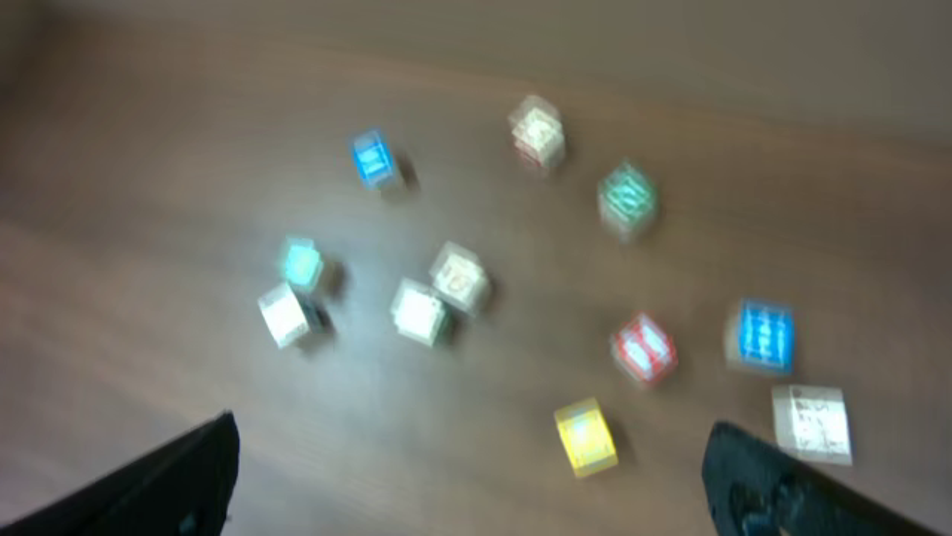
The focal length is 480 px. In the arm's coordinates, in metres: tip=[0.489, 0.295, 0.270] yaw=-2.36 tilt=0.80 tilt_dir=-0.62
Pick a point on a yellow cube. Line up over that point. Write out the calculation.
Yellow cube: pixel (583, 429)
Going straight down, the gripper lands at: (538, 446)
Error right in the picture ≈ 0.032 m
Error up in the picture ≈ 0.011 m
Picture right, in the arm's axes = (cos(yaw), sin(yaw)) = (cos(-2.36), sin(-2.36)) = (-0.710, -0.704)
Picture up, in the arm's axes = (-sin(yaw), cos(yaw)) = (0.704, -0.710)
Move = error right × picture right + error up × picture up = 0.032 × (-0.710, -0.704) + 0.011 × (0.704, -0.710) = (-0.015, -0.030) m
Goal = tip + move = (0.489, 0.295) + (-0.015, -0.030) = (0.474, 0.265) m
Distance to move = √((-0.015)² + (-0.030)²) = 0.034 m
Lined up to begin with (within 0.02 m)? 0.034 ≥ 0.02, so no
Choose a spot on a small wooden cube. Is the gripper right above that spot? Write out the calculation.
Small wooden cube: pixel (811, 425)
Going straight down, the gripper lands at: (538, 446)
Error right in the picture ≈ 0.170 m
Error up in the picture ≈ 0.013 m
Picture right, in the arm's axes = (cos(yaw), sin(yaw)) = (cos(-2.36), sin(-2.36)) = (-0.710, -0.704)
Picture up, in the arm's axes = (-sin(yaw), cos(yaw)) = (0.704, -0.710)
Move = error right × picture right + error up × picture up = 0.170 × (-0.710, -0.704) + 0.013 × (0.704, -0.710) = (-0.112, -0.129) m
Goal = tip + move = (0.489, 0.295) + (-0.112, -0.129) = (0.377, 0.166) m
Distance to move = √((-0.112)² + (-0.129)²) = 0.171 m
Lined up (within 0.02 m)? 0.171 ≥ 0.02, so no
